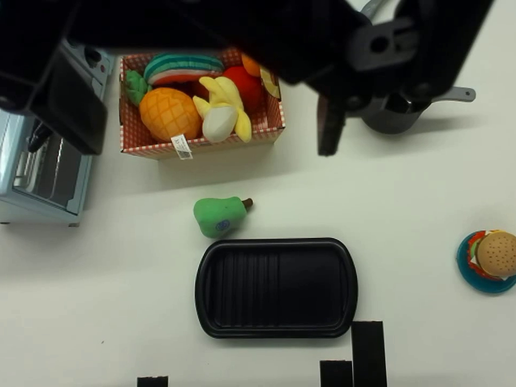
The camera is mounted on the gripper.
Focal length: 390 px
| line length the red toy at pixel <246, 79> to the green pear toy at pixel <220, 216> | 23.4 cm |
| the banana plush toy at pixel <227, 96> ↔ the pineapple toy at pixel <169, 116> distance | 9.6 cm |
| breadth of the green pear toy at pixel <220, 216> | 8.3 cm |
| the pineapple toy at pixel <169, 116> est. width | 9.0 cm |
